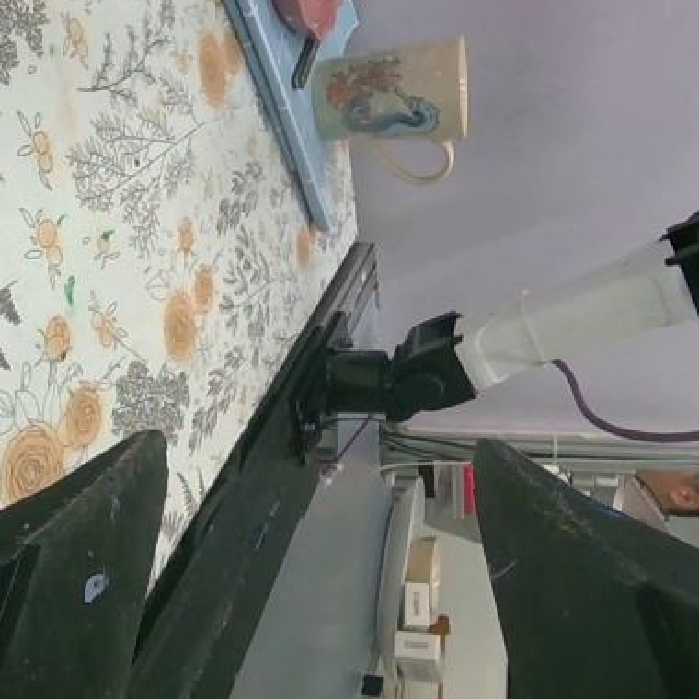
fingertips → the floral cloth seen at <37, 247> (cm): 19.5
